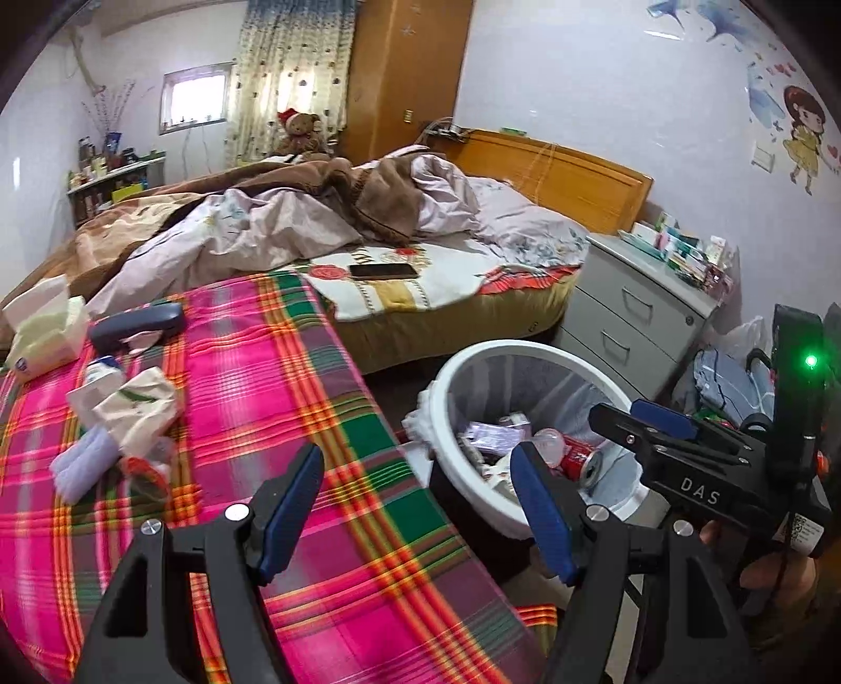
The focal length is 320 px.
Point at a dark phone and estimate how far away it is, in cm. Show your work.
Position in the image: (384, 271)
Edges: (350, 272), (416, 270)
Size in the image = √((416 - 350)² + (272 - 270)²) = 66 px
True size ≈ 15.8 cm
Distance from the camera = focal length × true size / size in the image = 320 × 15.8 / 66 = 76.6 cm
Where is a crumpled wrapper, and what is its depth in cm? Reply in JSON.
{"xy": [140, 411], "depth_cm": 18.0}
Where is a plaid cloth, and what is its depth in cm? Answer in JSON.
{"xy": [295, 421], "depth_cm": 25.2}
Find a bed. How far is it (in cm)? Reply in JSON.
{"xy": [447, 311], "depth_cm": 71.4}
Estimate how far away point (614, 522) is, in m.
0.067
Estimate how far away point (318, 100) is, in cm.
180.3
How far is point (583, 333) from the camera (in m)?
0.853
